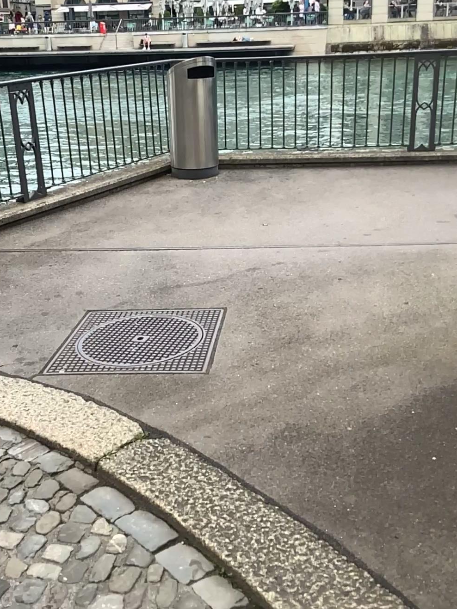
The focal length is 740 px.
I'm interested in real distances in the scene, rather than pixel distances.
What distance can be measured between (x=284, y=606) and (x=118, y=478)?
86cm

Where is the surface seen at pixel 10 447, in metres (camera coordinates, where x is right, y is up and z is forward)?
(-0.86, -0.56, 2.94)

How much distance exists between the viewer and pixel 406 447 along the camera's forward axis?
8.94 ft

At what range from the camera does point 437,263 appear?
14.8ft

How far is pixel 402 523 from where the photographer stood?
235 cm

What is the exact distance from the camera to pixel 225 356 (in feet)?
11.5

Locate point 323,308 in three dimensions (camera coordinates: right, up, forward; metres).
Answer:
(0.51, -0.02, 3.97)

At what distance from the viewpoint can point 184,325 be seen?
387 cm

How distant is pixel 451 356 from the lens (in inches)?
132

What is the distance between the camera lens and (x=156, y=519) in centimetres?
249

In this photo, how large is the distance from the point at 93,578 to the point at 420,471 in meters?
1.14

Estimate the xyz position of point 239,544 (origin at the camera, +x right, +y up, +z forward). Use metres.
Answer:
(0.03, -0.74, 2.34)

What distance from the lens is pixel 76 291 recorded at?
174 inches

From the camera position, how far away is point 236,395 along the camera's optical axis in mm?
3173

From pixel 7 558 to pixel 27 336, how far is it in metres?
1.70
